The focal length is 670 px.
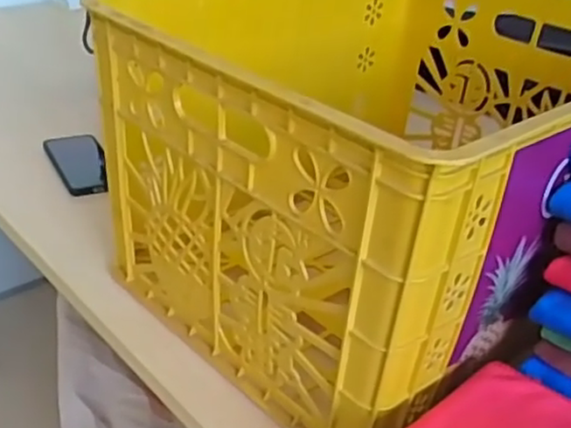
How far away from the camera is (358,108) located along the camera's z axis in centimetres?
98.2

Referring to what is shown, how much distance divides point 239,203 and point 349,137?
0.469ft

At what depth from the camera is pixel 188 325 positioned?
0.655 meters

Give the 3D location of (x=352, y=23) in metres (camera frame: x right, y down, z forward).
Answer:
(0.084, -0.242, 0.908)

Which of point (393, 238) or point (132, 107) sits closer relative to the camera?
point (393, 238)

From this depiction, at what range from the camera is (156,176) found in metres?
0.609

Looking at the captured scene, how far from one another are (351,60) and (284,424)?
540mm

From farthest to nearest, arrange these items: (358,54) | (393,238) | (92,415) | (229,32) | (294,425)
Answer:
(92,415), (358,54), (229,32), (294,425), (393,238)

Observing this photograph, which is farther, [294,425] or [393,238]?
[294,425]

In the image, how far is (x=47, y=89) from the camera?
1417 millimetres

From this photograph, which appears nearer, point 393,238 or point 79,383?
point 393,238

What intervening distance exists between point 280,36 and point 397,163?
47.6 centimetres

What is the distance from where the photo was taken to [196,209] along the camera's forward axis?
1.884ft

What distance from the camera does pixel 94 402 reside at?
1.321 m

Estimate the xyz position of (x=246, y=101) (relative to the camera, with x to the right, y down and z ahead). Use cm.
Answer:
(-2.9, -7.7, 48.0)

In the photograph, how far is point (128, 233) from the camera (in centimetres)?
69.5

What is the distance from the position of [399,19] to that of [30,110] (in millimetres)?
819

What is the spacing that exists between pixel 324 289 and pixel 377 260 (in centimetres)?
6.1

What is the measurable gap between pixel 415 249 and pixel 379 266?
0.103ft

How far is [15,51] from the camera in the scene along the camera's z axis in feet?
4.593

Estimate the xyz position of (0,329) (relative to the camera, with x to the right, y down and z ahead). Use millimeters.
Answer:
(-814, 330, 1853)

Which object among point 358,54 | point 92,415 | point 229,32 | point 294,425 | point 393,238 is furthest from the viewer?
point 92,415

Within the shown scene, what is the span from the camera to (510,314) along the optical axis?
21.95 inches
